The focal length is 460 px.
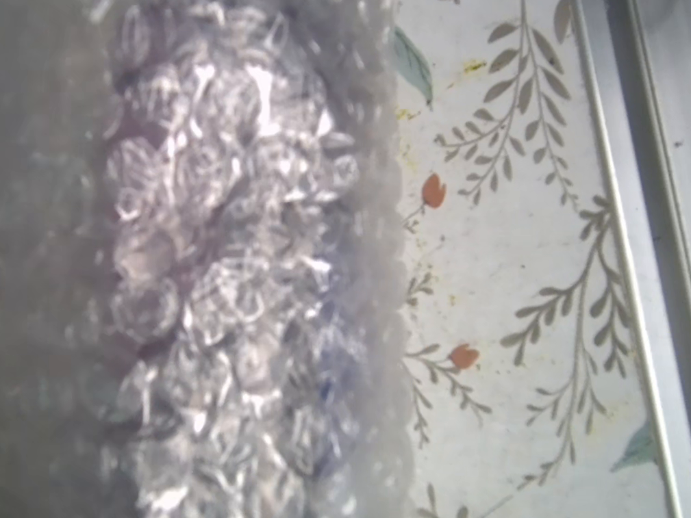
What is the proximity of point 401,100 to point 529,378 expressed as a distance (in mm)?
81

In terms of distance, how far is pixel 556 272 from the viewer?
15.1 centimetres

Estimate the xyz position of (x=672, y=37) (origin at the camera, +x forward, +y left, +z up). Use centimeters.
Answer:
(17.7, -9.4, 6.1)

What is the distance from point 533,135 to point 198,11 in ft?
0.379

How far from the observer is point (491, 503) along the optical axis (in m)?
0.133

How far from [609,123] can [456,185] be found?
0.051 m

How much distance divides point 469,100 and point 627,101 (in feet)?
0.161

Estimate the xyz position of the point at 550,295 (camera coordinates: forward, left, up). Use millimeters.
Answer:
(149, -55, -11)

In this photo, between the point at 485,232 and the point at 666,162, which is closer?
the point at 485,232

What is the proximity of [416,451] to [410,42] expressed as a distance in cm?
11.0

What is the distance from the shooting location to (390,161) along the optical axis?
0.141 meters

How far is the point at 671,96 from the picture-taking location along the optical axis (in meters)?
0.173

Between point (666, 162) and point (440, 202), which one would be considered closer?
point (440, 202)

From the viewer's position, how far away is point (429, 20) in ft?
0.504

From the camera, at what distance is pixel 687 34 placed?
0.588ft

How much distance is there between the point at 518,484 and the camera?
13.6 cm

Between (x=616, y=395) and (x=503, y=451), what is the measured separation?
3.6cm

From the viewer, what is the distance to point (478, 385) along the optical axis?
0.138 m

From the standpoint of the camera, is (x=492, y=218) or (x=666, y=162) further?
(x=666, y=162)

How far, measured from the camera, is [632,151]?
0.166m

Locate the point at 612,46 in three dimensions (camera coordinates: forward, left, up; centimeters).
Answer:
(17.1, -7.6, 5.9)
